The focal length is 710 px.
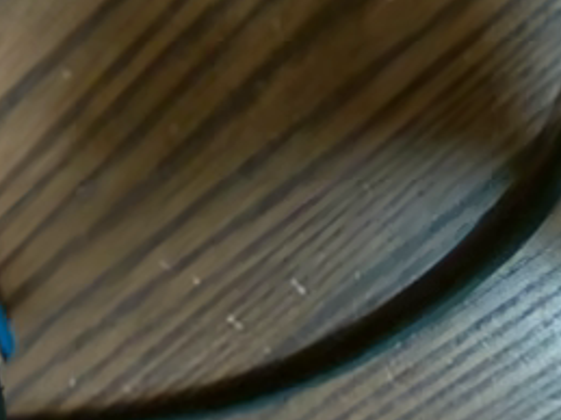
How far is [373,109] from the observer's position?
99 millimetres

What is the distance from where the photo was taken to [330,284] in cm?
11.4

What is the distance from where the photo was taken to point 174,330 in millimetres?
122

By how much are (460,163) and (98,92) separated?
0.053m

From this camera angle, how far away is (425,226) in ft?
0.352

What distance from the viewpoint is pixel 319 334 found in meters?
0.119

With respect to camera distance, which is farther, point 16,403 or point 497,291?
point 16,403

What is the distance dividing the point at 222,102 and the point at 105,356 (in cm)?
5.2

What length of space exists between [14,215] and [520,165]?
0.256ft

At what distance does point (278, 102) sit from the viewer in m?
0.100

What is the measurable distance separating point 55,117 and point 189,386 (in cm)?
5.2

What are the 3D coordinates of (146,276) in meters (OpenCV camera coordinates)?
(-0.021, 0.010, 0.117)

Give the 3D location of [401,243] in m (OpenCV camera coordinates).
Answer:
(0.019, 0.005, 0.109)

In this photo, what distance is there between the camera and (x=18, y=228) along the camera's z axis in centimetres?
11.5

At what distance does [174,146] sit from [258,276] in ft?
0.083

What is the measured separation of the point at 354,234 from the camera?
109mm

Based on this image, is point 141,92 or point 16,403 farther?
point 16,403

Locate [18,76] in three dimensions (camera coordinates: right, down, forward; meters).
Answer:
(-0.037, -0.019, 0.103)

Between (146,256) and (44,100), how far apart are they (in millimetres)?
29

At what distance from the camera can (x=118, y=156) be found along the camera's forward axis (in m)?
0.107
